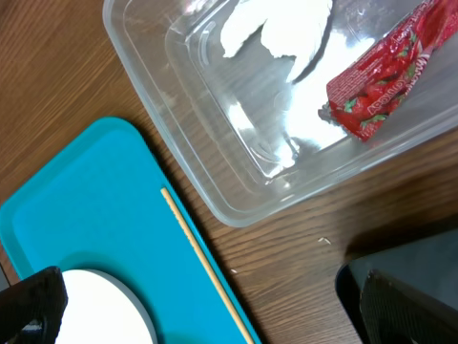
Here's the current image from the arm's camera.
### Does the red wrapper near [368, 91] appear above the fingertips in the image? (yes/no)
Yes.

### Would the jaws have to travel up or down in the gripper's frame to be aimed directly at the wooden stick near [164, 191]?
Down.

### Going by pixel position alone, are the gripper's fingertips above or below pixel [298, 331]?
Above.

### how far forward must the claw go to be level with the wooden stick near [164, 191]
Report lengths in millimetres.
Approx. 221 mm.

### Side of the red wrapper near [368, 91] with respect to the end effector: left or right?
Right.

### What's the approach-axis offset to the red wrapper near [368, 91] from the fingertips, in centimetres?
Approx. 14.9 cm.

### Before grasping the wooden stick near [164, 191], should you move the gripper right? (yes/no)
No.

